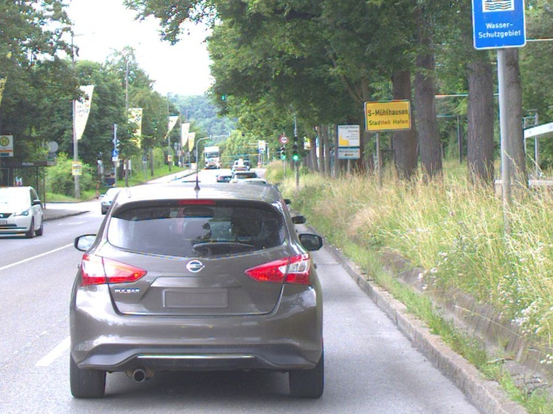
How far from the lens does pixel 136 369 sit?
12367 millimetres

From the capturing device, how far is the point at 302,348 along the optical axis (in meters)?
12.6

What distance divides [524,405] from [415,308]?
356 inches

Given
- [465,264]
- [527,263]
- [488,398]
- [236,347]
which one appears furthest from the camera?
[465,264]

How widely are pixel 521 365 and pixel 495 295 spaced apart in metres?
3.40

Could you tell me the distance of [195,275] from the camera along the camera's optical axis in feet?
40.9

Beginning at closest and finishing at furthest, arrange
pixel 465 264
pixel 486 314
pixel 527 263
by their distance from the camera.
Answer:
pixel 527 263, pixel 486 314, pixel 465 264

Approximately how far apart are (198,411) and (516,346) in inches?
129

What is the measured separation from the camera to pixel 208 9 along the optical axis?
5328 cm

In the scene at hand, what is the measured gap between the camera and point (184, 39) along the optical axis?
50366 millimetres

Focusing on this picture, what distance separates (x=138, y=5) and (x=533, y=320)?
37810mm

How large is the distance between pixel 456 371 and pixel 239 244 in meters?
3.25

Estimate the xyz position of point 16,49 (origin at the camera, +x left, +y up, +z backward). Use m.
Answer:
(9.23, 5.57, -67.53)

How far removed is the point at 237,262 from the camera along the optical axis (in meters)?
12.5

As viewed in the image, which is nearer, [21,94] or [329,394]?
[329,394]

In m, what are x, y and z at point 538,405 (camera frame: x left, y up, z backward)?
(-1.60, -1.21, -11.77)

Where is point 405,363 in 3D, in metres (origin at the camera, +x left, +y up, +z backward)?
(-1.09, -1.32, -16.19)

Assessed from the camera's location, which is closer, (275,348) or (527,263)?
(275,348)

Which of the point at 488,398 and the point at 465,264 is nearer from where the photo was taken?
the point at 488,398

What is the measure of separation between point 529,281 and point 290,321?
320cm

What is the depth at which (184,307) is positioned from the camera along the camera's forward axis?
12.5 m

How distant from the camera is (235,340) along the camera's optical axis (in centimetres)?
1239

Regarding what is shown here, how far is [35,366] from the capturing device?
15.8m
